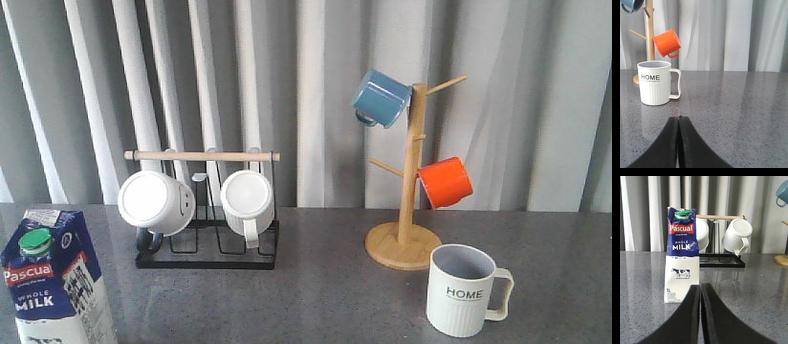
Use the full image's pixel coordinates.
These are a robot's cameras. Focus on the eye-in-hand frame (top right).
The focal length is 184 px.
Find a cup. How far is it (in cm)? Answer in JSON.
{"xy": [655, 83], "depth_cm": 42.8}
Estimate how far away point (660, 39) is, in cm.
58.0
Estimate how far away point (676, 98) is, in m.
0.463
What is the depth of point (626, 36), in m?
0.759
